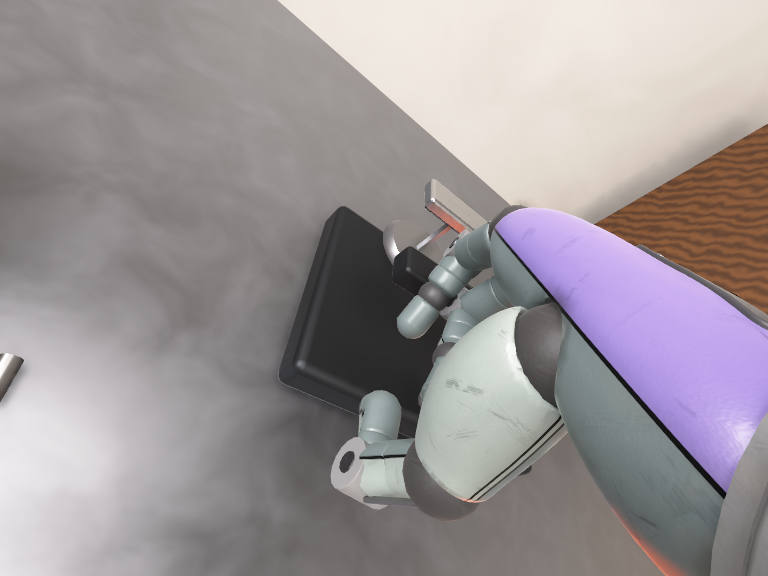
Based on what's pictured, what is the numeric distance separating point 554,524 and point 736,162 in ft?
4.131

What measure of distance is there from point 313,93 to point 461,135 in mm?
1028

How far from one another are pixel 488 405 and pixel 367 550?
0.246m

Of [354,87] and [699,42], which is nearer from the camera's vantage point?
[354,87]

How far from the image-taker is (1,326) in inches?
7.97

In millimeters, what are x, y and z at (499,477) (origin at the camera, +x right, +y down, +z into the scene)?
(26, 42, 88)

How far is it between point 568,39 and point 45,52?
4.241ft

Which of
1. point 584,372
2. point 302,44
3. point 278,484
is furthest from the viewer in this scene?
point 302,44

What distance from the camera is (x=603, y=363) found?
0.208 ft

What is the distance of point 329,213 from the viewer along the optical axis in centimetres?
40.9

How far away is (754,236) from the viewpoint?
1004 millimetres

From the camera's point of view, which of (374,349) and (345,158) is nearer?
(374,349)

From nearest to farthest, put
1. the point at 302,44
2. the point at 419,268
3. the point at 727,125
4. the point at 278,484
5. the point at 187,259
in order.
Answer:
the point at 419,268 < the point at 278,484 < the point at 187,259 < the point at 302,44 < the point at 727,125

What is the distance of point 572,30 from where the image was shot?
113.7cm

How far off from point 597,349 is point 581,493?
19.72 inches

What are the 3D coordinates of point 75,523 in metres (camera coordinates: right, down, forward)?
(-0.145, 0.111, 0.187)

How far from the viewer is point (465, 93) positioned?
1.300 meters

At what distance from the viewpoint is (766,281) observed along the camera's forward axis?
3.076ft

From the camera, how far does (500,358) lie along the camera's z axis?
0.263 ft

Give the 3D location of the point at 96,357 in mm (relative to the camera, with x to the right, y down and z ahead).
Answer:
(-161, 39, 222)

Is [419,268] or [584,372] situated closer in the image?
[584,372]

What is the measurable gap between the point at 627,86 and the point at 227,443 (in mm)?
1492

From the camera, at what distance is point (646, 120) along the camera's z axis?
130.3cm
